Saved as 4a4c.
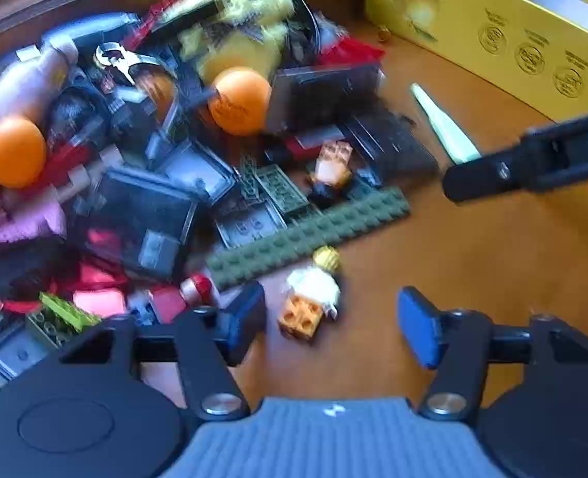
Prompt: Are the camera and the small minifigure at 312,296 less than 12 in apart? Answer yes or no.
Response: yes

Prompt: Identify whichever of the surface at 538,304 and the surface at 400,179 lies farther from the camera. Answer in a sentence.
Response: Between the surface at 538,304 and the surface at 400,179, the object deeper in the scene is the surface at 400,179.

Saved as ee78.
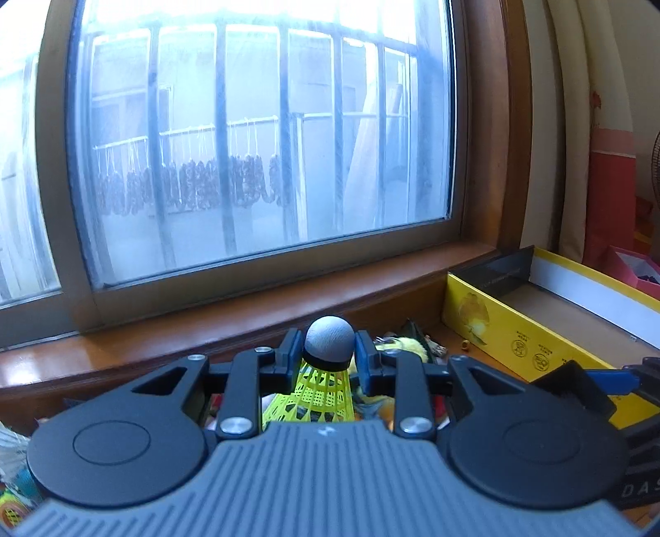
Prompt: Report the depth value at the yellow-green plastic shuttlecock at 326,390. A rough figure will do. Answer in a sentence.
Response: The camera depth at the yellow-green plastic shuttlecock at 326,390 is 5 in.

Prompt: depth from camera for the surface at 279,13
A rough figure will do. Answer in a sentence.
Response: Relative to the camera, the surface at 279,13 sits at a depth of 13 in.

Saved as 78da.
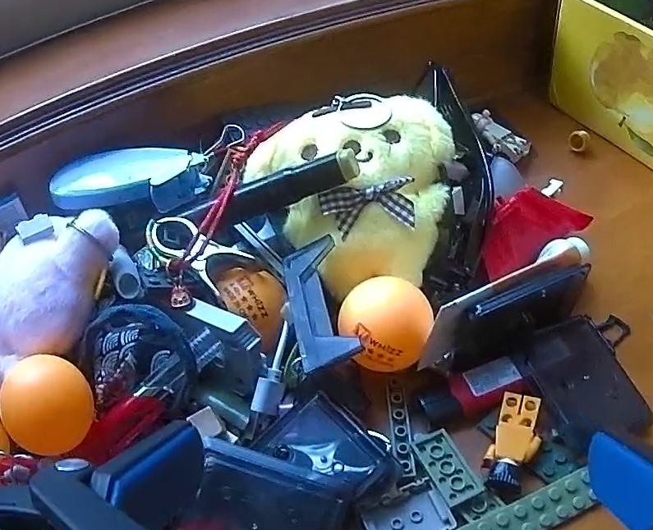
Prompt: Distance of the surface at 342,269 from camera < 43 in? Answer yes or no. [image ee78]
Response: yes

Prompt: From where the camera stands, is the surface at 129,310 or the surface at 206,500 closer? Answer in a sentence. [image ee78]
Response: Between the surface at 129,310 and the surface at 206,500, the one that comes first in depth is the surface at 206,500.

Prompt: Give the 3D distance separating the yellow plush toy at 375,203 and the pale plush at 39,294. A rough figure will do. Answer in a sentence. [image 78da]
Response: The straight-line distance between the yellow plush toy at 375,203 and the pale plush at 39,294 is 6 in.

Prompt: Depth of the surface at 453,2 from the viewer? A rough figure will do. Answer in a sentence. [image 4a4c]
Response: The surface at 453,2 appears at a camera distance of 11 in.

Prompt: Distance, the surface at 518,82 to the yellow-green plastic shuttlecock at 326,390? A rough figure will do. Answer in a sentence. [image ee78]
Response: Measured point to point, the surface at 518,82 and the yellow-green plastic shuttlecock at 326,390 are 26 in apart.

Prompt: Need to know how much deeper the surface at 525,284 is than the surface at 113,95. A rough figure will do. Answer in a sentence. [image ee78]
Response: With the surface at 113,95 set to zero depth, the surface at 525,284 sits at 14 in.

